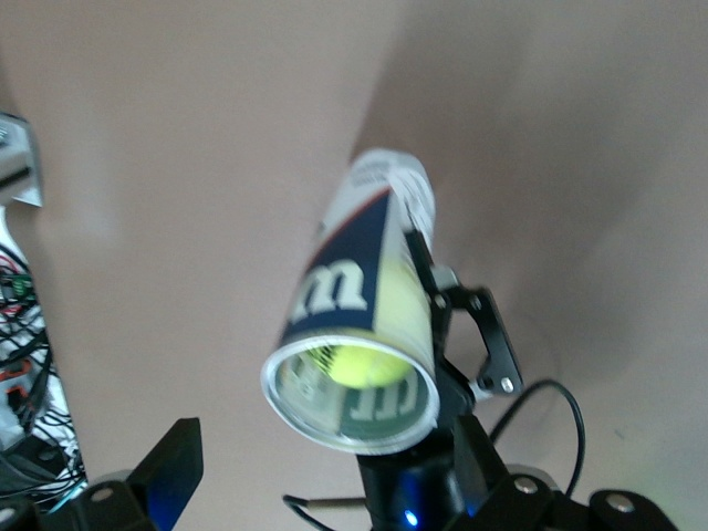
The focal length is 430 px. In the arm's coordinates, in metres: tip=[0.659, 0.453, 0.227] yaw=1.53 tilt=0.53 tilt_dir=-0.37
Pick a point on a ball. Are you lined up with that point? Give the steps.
Ball: at (352, 364)
Going straight down, the gripper lands at: (349, 340)
Error right in the image ≈ 0.002 m
Error up in the image ≈ -0.016 m
Image right, in the arm's axes = (cos(yaw), sin(yaw)) = (cos(1.53), sin(1.53)) = (0.041, 0.999)
Image up, in the arm's axes = (-sin(yaw), cos(yaw)) = (-0.999, 0.041)
Move = error right * image right + error up * image up = 0.002 * (0.041, 0.999) + (-0.016) * (-0.999, 0.041) = (0.016, 0.001) m
New position = tip + move = (0.659, 0.453) + (0.016, 0.001) = (0.675, 0.454) m
Length of the move = sqrt(0.016^2 + 0.001^2) = 0.016 m
Lined up (within 0.02 m)? 0.016 < 0.02, so yes
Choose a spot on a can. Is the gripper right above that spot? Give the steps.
Can: at (343, 288)
Going straight down, the gripper lands at: (349, 340)
Error right in the image ≈ -0.004 m
Error up in the image ≈ 0.024 m
Image right, in the arm's axes = (cos(yaw), sin(yaw)) = (cos(1.53), sin(1.53)) = (0.041, 0.999)
Image up, in the arm's axes = (-sin(yaw), cos(yaw)) = (-0.999, 0.041)
Move = error right * image right + error up * image up = -0.004 * (0.041, 0.999) + 0.024 * (-0.999, 0.041) = (-0.024, -0.003) m
New position = tip + move = (0.659, 0.453) + (-0.024, -0.003) = (0.635, 0.450) m
Length of the move = sqrt((-0.024)^2 + (-0.003)^2) = 0.024 m
Lined up (within 0.02 m)? 0.024 >= 0.02, so no
